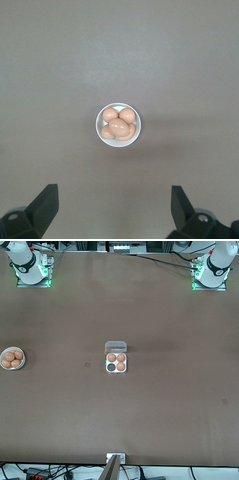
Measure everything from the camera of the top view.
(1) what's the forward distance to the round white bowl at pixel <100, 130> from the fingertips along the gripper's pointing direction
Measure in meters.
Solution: 0.367m
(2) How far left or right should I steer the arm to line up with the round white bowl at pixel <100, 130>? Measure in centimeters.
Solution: Left: 6.4cm
